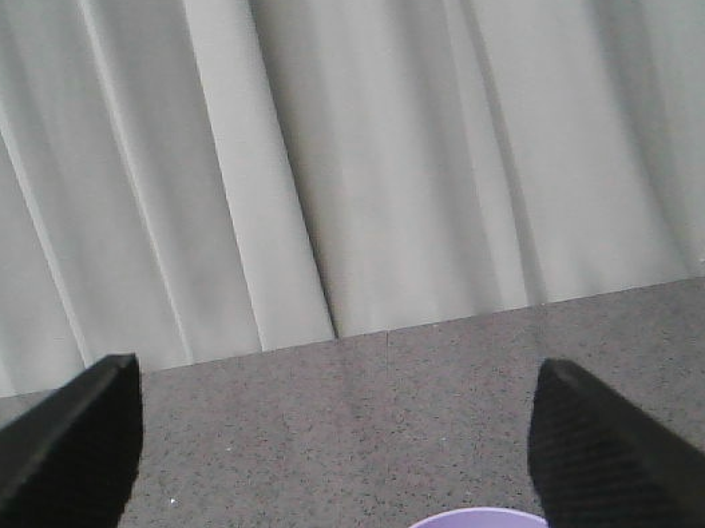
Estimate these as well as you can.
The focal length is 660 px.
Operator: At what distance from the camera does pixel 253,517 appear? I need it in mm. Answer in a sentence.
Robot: Pixel 253,517 has a depth from the camera of 545 millimeters.
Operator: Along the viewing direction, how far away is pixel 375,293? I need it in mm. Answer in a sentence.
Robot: The depth of pixel 375,293 is 816 millimeters.
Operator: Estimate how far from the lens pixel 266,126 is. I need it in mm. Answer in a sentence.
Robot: Pixel 266,126 appears at a camera distance of 735 millimeters.
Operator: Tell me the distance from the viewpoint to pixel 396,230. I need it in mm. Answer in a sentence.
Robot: Pixel 396,230 has a depth from the camera of 788 millimeters.
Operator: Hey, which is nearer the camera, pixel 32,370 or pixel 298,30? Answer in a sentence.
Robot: Between pixel 32,370 and pixel 298,30, the one closer to the camera is pixel 298,30.
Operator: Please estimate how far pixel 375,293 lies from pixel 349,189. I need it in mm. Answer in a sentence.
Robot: The distance of pixel 375,293 from pixel 349,189 is about 132 millimeters.
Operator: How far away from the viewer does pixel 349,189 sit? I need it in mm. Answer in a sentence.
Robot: From the viewpoint of this photo, pixel 349,189 is 783 millimeters away.
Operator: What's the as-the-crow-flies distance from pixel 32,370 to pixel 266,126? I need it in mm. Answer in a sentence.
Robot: Taking depth into account, pixel 32,370 and pixel 266,126 are 451 millimeters apart.
